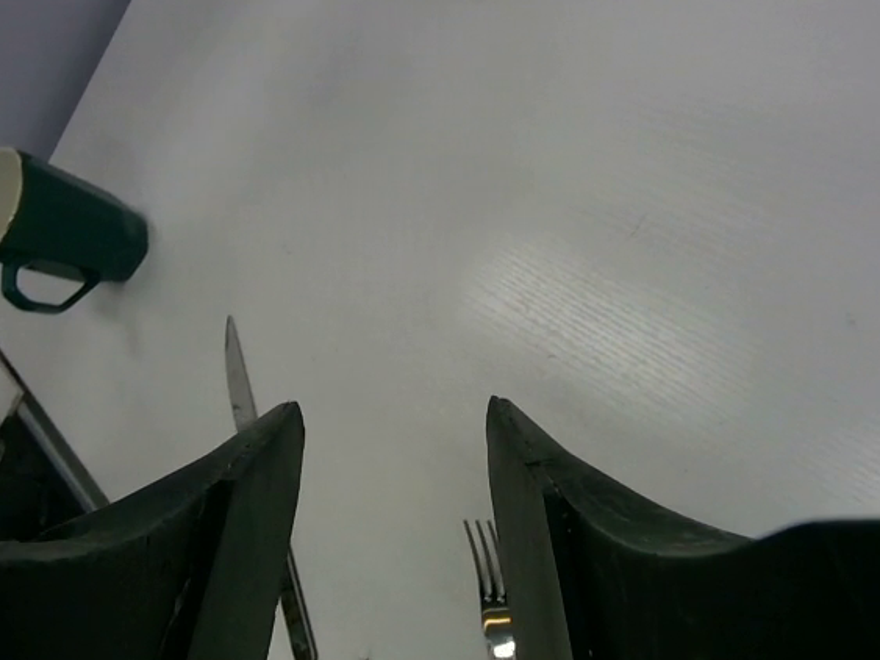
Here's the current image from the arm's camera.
Question: Project the fingertip-to-knife at (241, 393) vector onto the approach axis: how long is it? In cm, please. Reply in plain English.
Answer: Along where the gripper points, the separation between its tips and the knife at (241, 393) is 15.8 centimeters.

Question: Would moving the gripper 20 centimeters in its pointing direction leave it still before the mug at (32, 216)?
Answer: yes

Question: Relative to the gripper, how far over to the left or right is the knife at (241, 393)? In cm, please. Reply in plain English.
Answer: The TCP must translate sideways to align with the knife at (241, 393), by 11.2 centimeters left.

Question: Do you know how far the fingertips are from the fork at (497, 634)? In cm, please. Reply in plain English.
Answer: Right now, the fork at (497, 634) is 20.0 centimeters from the gripper tips.

Question: Tell me the sideways offset of the mug at (32, 216) relative to the end effector. In cm, please. Reply in plain English.
Answer: The lateral offset of the mug at (32, 216) from the gripper fingertips is 25.6 centimeters left.

